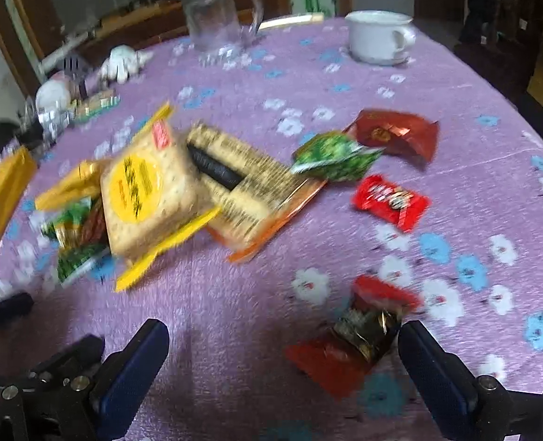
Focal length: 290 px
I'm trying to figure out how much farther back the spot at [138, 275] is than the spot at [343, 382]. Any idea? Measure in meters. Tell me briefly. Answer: Estimated 0.055 metres.
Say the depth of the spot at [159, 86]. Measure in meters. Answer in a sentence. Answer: That's 0.391 metres.
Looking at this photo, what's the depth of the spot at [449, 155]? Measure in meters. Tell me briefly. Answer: Looks like 0.189 metres.
